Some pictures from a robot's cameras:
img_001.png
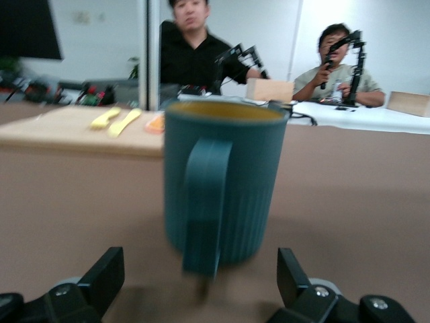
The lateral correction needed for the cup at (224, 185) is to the right.
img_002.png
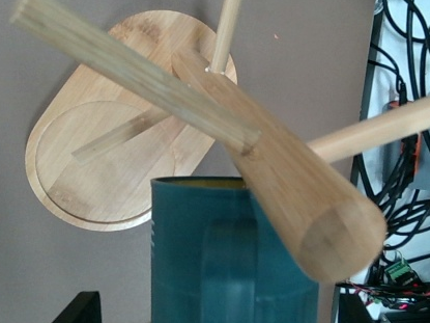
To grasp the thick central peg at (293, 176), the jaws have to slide right.
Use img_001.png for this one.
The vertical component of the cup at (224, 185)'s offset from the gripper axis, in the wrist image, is 0.056 meters up.
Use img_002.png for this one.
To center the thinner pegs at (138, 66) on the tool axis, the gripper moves 0.017 meters left and 0.092 meters up.
